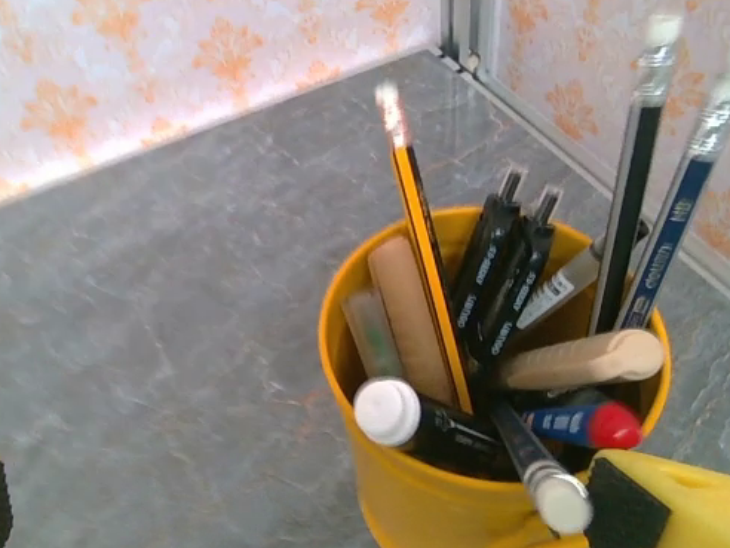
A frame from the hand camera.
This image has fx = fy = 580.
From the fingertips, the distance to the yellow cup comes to 97 millimetres.
